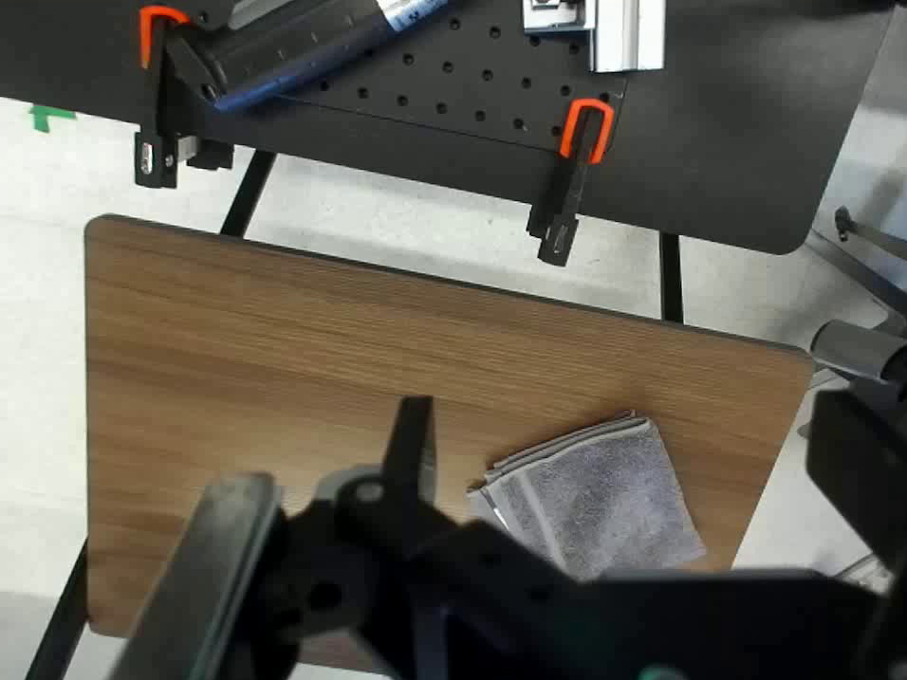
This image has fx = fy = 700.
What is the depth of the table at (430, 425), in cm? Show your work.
Physical size ≈ 65.3 cm
Opposite edges: (86, 425), (790, 425)
Size in the image = 790 - 86 = 704 px
Depth = focal length × physical size / size in the image = 700 × 65.3 / 704 = 64.9 cm
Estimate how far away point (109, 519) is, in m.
0.688
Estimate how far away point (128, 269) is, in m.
0.588
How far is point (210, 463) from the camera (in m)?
0.662
